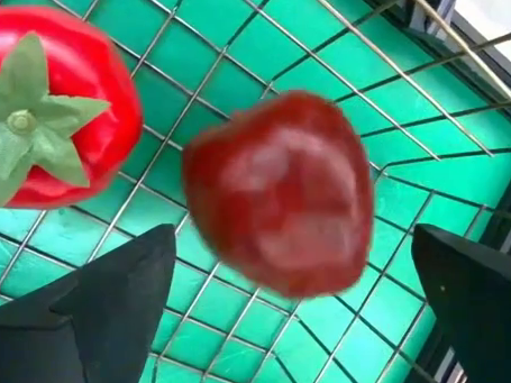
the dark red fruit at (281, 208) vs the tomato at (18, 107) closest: tomato
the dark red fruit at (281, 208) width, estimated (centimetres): 7
